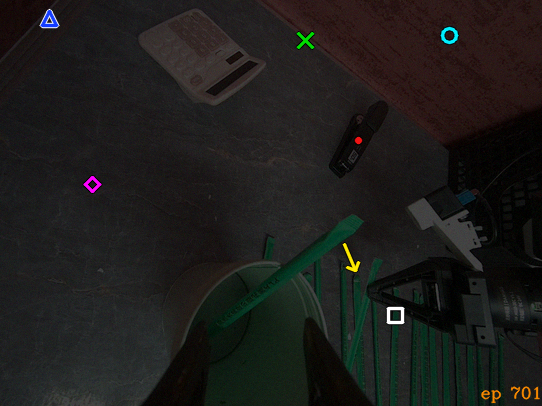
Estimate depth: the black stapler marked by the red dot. 40.3 centimetres.
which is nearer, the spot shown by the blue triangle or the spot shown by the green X The spot shown by the blue triangle.
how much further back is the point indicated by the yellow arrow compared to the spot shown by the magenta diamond 15.1 centimetres.
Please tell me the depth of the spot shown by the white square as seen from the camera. 41.2 centimetres.
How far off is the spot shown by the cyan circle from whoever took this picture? 43.4 centimetres.
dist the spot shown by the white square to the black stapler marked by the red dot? 28.9 centimetres.
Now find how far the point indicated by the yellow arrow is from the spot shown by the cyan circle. 43.1 centimetres.
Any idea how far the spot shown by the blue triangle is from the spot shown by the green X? 41.0 centimetres.
